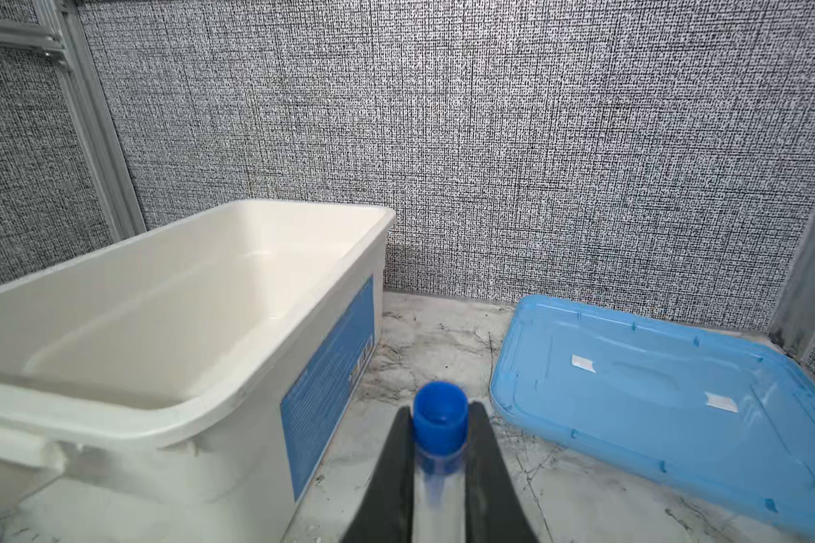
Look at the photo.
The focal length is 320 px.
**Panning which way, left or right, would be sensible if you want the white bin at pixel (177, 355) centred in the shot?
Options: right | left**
left

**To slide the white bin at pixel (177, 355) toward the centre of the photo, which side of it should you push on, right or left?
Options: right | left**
left

